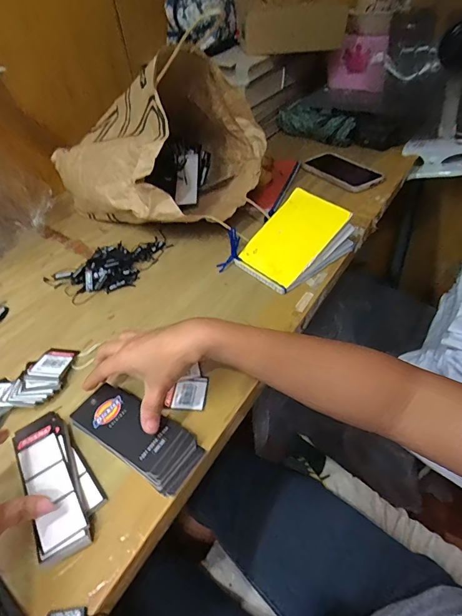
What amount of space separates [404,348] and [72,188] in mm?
945

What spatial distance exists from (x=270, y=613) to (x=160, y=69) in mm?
701

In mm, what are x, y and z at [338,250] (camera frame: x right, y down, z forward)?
(154, -83, 541)

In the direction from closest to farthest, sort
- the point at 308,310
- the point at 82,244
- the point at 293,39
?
1. the point at 308,310
2. the point at 82,244
3. the point at 293,39

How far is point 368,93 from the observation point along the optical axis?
2.853 feet

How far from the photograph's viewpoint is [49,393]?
15.96 inches

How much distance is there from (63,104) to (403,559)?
3.122ft

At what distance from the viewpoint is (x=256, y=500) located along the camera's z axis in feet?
1.694

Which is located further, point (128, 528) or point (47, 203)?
point (47, 203)

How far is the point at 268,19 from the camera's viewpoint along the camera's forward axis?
941 millimetres

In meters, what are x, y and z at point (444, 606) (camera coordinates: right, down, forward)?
(0.208, 0.291, 0.367)

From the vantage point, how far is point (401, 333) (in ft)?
3.586

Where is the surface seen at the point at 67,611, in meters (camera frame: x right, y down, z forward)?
(-0.117, 0.218, 0.270)

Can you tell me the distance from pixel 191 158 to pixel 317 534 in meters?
0.632

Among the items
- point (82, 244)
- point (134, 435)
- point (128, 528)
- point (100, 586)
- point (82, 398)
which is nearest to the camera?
point (100, 586)

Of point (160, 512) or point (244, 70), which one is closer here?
point (160, 512)

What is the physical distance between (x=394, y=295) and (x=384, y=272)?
0.103 m

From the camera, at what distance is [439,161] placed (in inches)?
30.24

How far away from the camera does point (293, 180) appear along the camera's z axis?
0.759 metres

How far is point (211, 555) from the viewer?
532mm

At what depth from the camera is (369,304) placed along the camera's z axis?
1.100 metres

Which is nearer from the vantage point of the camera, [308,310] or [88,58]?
[308,310]

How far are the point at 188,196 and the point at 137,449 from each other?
1.490 feet
